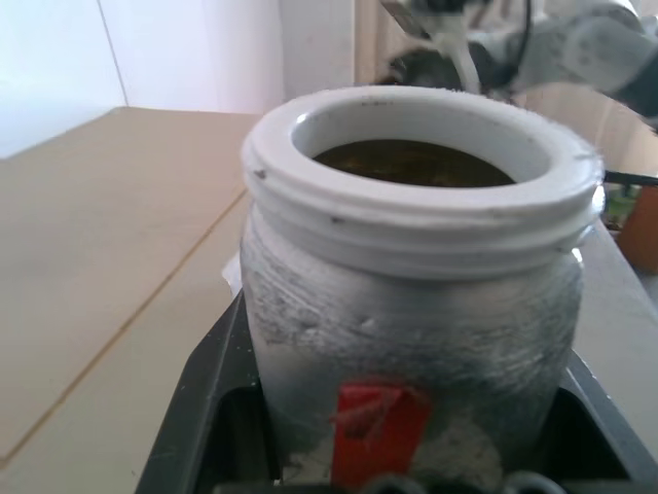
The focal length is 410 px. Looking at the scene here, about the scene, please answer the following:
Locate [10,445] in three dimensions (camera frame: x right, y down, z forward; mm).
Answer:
(-191, 118, 237)

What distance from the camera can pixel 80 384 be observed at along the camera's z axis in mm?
271

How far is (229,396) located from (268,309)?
1.5 cm

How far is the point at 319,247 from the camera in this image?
0.175 ft

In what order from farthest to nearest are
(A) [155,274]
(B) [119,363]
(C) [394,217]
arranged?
1. (A) [155,274]
2. (B) [119,363]
3. (C) [394,217]

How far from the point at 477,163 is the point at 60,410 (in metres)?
0.299

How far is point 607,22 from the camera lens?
0.287 m

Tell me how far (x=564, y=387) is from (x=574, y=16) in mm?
330

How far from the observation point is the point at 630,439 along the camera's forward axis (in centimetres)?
5.7

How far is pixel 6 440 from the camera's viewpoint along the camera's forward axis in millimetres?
239

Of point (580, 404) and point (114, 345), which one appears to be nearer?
point (580, 404)

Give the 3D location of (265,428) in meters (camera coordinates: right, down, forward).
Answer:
(-0.010, 0.028, 0.063)

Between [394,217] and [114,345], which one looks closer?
[394,217]

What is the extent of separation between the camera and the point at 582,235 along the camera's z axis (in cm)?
5.6

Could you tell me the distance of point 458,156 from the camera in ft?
0.211

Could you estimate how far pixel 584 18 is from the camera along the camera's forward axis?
290 millimetres
